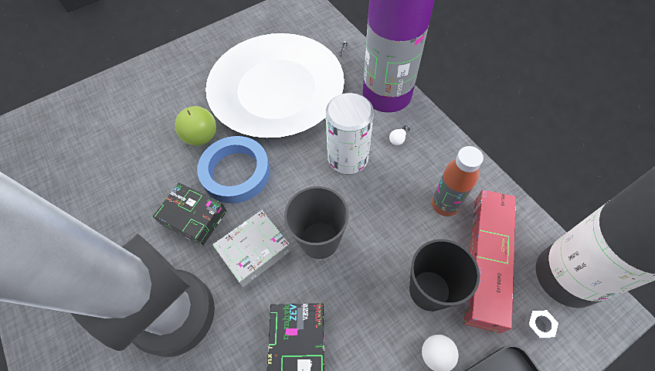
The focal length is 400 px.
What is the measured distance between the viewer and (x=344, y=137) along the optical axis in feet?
1.780

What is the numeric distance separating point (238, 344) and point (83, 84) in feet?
1.863

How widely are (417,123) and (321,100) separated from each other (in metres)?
0.170

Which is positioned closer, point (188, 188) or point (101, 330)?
point (101, 330)

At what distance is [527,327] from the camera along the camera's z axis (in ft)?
1.667

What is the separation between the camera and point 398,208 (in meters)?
0.602

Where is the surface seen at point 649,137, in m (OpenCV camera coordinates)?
(1.196, -0.176, 1.476)

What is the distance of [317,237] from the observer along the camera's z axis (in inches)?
22.79

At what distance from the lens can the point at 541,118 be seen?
5.028ft

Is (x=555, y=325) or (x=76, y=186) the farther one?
(x=76, y=186)

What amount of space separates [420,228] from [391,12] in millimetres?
300

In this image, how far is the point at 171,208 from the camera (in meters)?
0.580

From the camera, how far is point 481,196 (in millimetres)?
566

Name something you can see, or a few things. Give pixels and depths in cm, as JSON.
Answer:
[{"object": "plate", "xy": [274, 85], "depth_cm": 72.3}, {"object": "can", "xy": [348, 132], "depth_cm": 53.2}, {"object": "box", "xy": [252, 247], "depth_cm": 55.0}, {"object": "bulb", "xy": [398, 135], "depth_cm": 63.7}]

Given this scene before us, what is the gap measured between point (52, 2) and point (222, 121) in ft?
6.278

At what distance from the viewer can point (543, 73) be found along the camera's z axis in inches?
64.64

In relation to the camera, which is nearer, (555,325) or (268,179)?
(555,325)

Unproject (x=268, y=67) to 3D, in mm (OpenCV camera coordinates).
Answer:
(-111, -220, 745)
